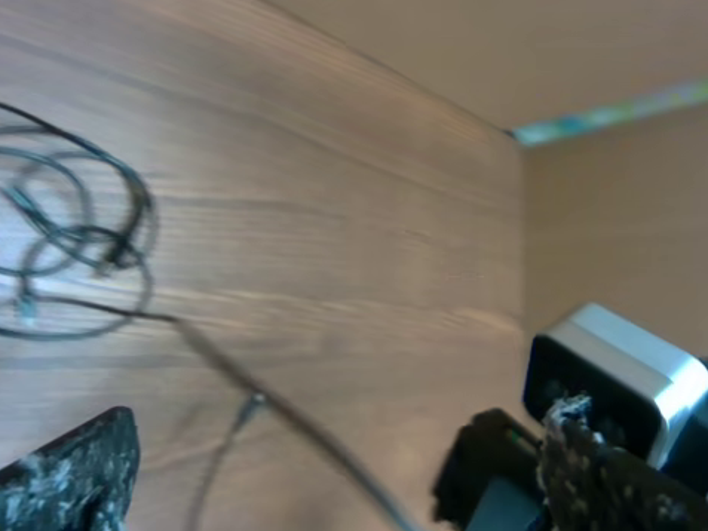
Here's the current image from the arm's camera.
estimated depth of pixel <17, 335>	410 mm.
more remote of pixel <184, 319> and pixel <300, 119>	Pixel <300, 119>.
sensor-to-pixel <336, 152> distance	684 mm.
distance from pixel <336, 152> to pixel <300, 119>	71 mm.
